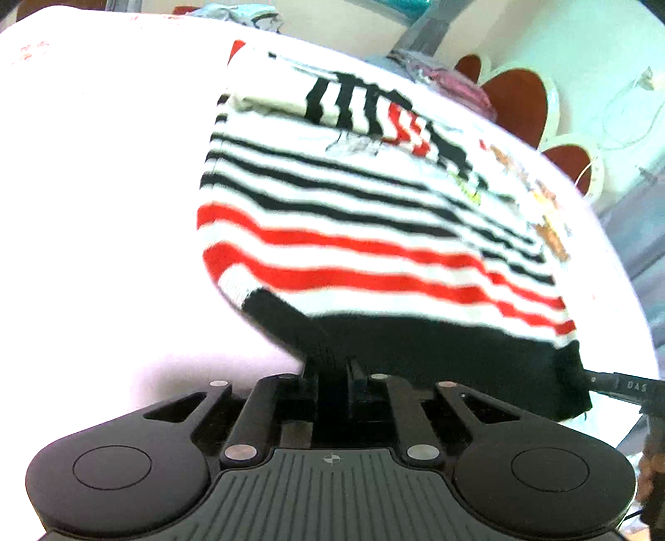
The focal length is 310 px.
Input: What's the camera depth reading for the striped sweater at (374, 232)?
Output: Approximately 24.7 cm.
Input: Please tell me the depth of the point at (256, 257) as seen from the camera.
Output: 18.7 cm or so.
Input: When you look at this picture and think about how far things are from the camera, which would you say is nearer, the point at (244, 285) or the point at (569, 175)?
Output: Closer: the point at (244, 285)
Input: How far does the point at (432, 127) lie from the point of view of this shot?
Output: Estimated at 46.4 cm.
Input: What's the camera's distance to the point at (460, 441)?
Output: Close to 6.8 cm.
